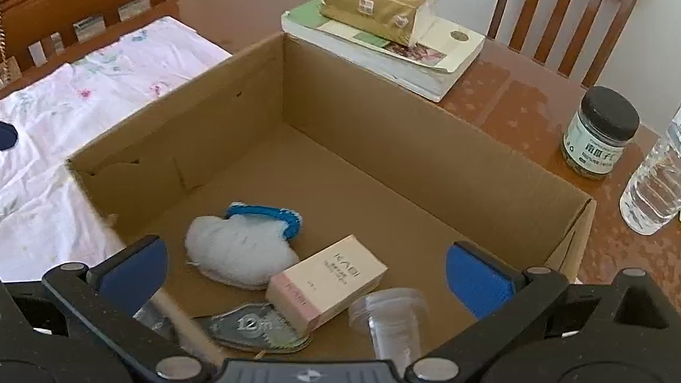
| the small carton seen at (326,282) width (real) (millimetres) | 44 |
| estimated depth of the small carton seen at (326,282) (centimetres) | 28.2 |
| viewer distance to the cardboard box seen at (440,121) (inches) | 12.0 |
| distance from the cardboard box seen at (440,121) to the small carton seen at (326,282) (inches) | 5.5 |
